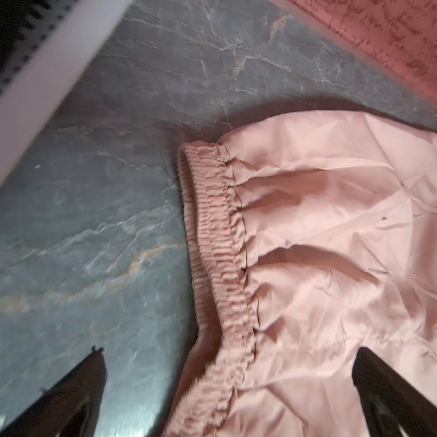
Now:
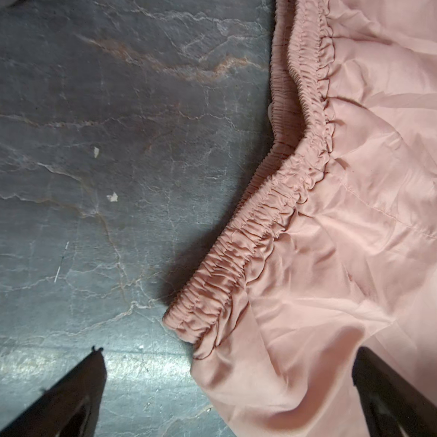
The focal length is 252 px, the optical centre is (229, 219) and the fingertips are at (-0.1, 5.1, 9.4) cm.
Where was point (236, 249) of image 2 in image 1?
out of view
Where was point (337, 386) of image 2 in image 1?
out of view
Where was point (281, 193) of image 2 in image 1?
[213, 388]
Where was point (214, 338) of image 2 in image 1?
out of view
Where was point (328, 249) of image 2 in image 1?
[277, 413]
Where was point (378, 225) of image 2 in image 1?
[326, 362]
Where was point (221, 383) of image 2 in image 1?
out of view
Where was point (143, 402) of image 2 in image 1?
out of view
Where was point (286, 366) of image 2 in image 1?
out of view
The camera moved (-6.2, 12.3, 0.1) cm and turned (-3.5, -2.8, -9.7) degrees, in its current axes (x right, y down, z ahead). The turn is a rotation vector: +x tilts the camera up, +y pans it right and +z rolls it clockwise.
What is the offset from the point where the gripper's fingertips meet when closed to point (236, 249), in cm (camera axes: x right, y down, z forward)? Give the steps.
Same point in image 1: out of view, so can't triangulate
Depth by eye: about 19.3 cm
Right of the camera: about 0.5 cm
Down from the camera: about 2.1 cm
Offset = (right, down, depth) - fingertips = (0.5, 2.1, 19.3) - (-0.1, 5.1, 9.4) = (0.6, -3.0, 9.9) cm
Between the fingers? no
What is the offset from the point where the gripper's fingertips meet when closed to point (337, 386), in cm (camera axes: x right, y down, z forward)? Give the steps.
Same point in image 1: out of view, so can't triangulate
Depth by eye: about 22.1 cm
Right of the camera: about 9.5 cm
Down from the camera: about 13.7 cm
Offset = (right, down, depth) - fingertips = (9.5, 13.7, 22.1) - (-0.1, 5.1, 9.4) = (9.6, 8.6, 12.7) cm
Between the fingers? no
